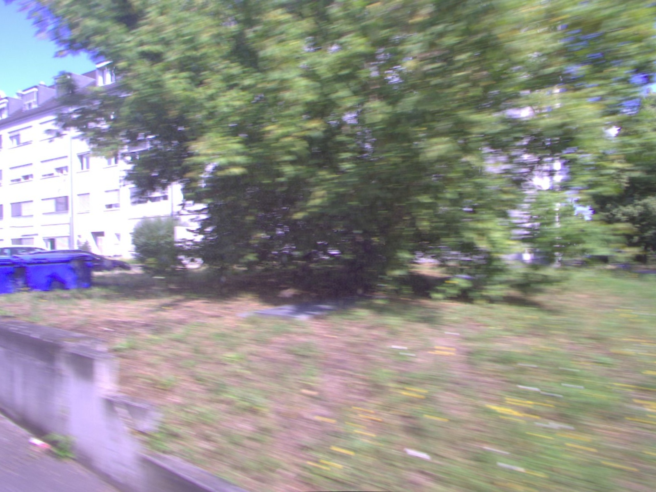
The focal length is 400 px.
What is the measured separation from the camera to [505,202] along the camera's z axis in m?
5.93

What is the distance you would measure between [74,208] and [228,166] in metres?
33.8

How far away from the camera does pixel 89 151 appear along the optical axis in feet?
18.5

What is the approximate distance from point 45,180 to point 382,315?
39.5m

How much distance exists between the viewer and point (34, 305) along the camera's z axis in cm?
542

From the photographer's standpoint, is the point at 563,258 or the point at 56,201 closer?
the point at 563,258

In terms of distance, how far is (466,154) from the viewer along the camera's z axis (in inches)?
212

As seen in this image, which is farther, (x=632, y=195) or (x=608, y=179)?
(x=632, y=195)

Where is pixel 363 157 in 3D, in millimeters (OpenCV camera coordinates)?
(411, -974, 4629)

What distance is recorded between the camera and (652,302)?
6.05 m

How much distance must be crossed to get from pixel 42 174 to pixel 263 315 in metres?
39.6

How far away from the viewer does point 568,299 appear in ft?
19.7

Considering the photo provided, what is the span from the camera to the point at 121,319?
14.6 feet

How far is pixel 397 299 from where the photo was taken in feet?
18.3

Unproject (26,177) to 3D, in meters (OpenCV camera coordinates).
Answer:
(-28.73, -6.28, 40.01)

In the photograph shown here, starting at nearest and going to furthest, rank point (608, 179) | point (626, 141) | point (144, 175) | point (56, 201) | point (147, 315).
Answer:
point (147, 315), point (608, 179), point (626, 141), point (144, 175), point (56, 201)

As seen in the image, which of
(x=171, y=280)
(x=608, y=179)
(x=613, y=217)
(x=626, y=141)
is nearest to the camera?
(x=608, y=179)

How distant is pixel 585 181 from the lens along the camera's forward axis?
598cm

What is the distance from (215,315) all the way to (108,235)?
30067 mm

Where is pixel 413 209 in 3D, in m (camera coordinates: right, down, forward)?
(1.02, -0.42, 4.71)

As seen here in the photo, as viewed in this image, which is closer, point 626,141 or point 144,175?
point 626,141

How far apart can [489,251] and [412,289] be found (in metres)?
1.12

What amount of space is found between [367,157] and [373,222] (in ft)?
8.11
